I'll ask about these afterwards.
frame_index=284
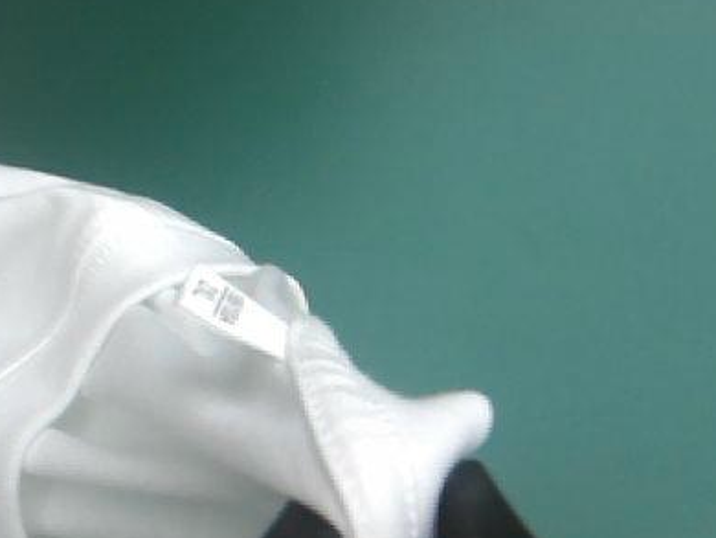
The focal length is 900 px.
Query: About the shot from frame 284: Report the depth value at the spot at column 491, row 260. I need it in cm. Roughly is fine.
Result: About 28 cm.
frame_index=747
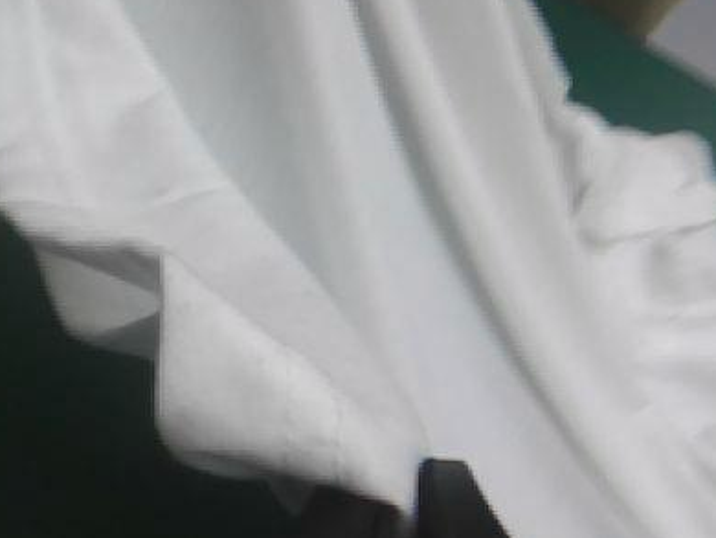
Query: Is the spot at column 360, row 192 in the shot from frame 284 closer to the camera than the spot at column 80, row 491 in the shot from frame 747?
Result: Yes.
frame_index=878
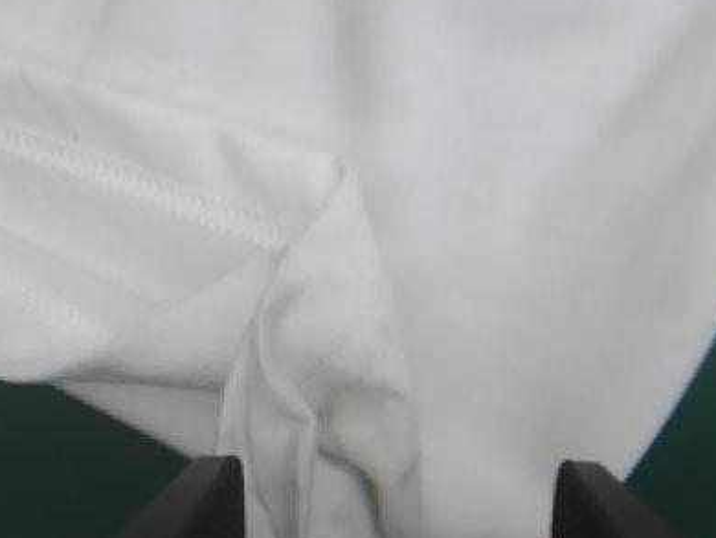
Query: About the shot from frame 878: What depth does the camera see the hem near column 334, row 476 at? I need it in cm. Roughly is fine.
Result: About 16 cm.
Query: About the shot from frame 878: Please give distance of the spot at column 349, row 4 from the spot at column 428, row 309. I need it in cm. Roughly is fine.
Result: About 5 cm.
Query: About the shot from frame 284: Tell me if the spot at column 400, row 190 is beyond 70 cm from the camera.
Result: No.
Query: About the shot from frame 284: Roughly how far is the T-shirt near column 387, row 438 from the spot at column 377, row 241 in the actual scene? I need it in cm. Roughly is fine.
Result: About 18 cm.
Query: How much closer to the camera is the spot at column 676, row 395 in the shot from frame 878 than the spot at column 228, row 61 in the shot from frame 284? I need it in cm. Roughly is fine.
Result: 15 cm.
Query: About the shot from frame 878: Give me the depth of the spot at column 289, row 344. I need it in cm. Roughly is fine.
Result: About 16 cm.
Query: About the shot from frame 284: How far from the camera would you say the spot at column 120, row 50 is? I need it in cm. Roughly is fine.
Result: About 31 cm.
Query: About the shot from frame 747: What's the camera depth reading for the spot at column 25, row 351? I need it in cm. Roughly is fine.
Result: About 43 cm.
